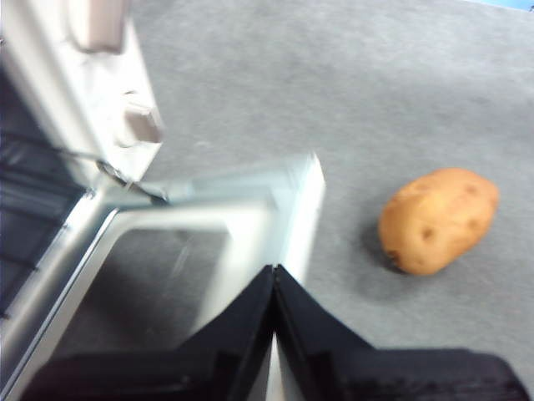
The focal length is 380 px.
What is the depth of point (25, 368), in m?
0.236
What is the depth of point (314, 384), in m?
0.066
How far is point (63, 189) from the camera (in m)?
0.264
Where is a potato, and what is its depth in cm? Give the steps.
Location: (438, 216)
Edges: (386, 253), (489, 180)
Size in the image = √((489 − 386)² + (253 − 180)²) = 126 px
Physical size ≈ 9.0 cm
Depth = focal length × physical size / size in the image = 380 × 9.0 / 126 = 27.1 cm
